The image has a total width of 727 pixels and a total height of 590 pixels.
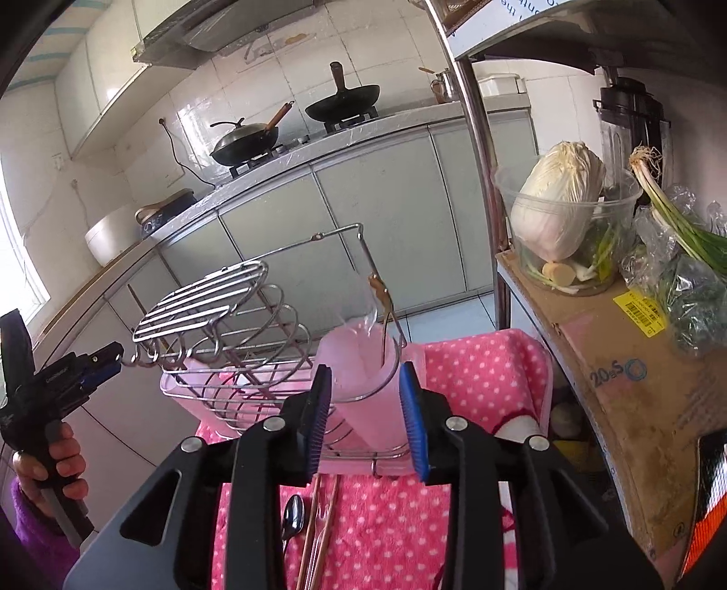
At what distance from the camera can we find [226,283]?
0.569 ft

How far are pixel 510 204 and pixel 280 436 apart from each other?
38.9 cm

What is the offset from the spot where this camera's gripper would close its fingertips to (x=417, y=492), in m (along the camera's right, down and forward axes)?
(0.053, 0.161, 0.103)

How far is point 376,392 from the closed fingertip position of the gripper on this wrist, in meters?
0.044

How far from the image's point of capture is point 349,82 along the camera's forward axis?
1071 mm

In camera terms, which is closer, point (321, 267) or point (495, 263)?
point (495, 263)

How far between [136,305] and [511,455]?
118.5 centimetres

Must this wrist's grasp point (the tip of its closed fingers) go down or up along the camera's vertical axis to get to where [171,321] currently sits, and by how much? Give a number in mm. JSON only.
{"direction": "up", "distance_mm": 21}

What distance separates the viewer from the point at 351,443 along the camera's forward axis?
0.856ft

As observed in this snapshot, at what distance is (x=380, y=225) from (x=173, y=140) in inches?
55.10

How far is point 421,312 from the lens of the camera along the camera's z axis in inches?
46.73

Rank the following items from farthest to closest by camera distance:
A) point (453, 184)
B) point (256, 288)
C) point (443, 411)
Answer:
point (453, 184)
point (256, 288)
point (443, 411)

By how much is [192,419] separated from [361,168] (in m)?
1.176

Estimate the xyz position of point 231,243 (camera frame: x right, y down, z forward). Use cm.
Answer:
(-51.5, -21.7, 97.6)

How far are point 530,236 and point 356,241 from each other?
72.4cm

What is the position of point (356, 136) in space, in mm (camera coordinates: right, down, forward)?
(-27, -505, 758)

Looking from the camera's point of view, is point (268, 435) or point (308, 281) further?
point (308, 281)

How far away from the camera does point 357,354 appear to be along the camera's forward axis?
18.6 centimetres

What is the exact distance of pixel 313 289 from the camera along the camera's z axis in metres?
1.104

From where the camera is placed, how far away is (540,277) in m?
0.353

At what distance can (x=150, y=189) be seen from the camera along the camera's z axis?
4.327 feet

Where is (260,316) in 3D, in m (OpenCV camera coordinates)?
(-0.467, 0.074, 1.189)

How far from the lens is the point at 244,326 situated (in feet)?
4.030

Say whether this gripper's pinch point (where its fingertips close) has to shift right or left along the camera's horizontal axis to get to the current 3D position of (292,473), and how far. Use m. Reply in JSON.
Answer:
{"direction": "left", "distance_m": 0.020}

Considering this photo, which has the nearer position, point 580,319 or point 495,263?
point 580,319

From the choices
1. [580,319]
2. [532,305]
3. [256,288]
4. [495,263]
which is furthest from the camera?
[495,263]

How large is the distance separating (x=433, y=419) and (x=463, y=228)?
971 millimetres
